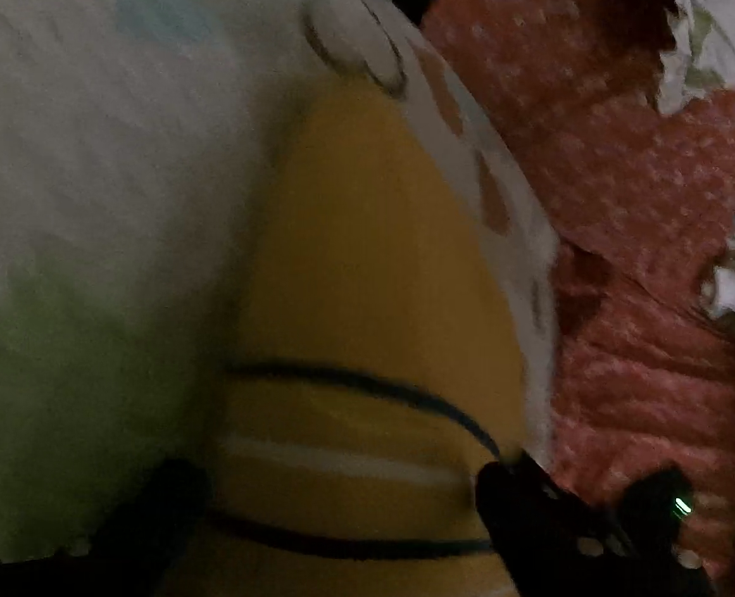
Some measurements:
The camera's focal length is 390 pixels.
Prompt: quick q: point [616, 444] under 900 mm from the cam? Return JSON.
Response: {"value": true}

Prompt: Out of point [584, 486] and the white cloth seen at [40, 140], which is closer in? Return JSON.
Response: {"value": "white cloth seen at [40, 140]"}

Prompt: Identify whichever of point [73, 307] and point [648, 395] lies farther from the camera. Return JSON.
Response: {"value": "point [648, 395]"}

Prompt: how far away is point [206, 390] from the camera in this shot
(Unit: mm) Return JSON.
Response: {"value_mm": 111}

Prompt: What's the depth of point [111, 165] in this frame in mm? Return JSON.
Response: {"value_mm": 97}

